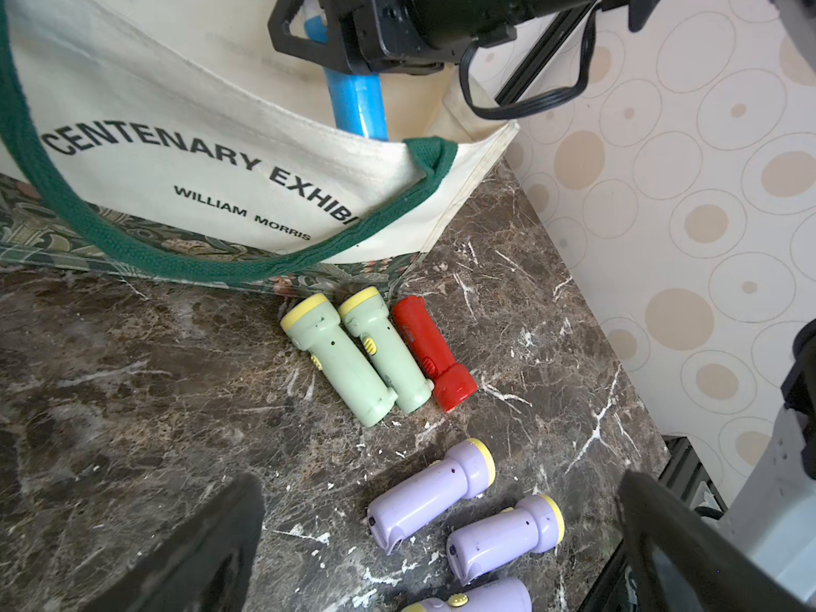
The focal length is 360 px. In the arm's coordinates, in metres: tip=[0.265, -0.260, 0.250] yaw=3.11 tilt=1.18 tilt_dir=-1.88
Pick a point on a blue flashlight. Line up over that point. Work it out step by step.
Blue flashlight: pixel (357, 103)
Going straight down, the gripper lands at: (255, 541)
Gap right in the image ≈ -0.037 m, after correcting for the viewing angle (in raw pixels, the point is right of the landing spot)
Gap up in the image ≈ 0.208 m
Image right, in the arm's axes = (cos(yaw), sin(yaw)) = (cos(3.11), sin(3.11)) = (-1.000, 0.032)
Image up, in the arm's axes = (-sin(yaw), cos(yaw)) = (-0.032, -1.000)
Move = gap right × image right + gap up × image up = -0.037 × (-1.000, 0.032) + 0.208 × (-0.032, -1.000) = (0.030, -0.209) m
Goal = tip + move = (0.265, -0.260) + (0.030, -0.209) = (0.295, -0.469) m
Length of the move = √(0.030² + (-0.209)²) = 0.211 m
Already lined up (within 0.02 m)? 0.211 ≥ 0.02, so no
